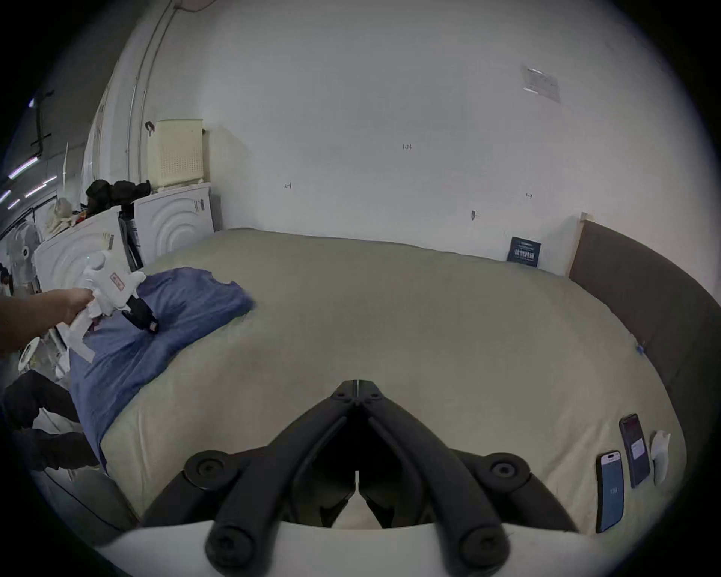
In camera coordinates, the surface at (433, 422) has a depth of 24 centimeters.
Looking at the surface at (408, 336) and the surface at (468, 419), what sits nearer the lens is the surface at (468, 419).
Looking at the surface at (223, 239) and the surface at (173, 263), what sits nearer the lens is the surface at (173, 263).
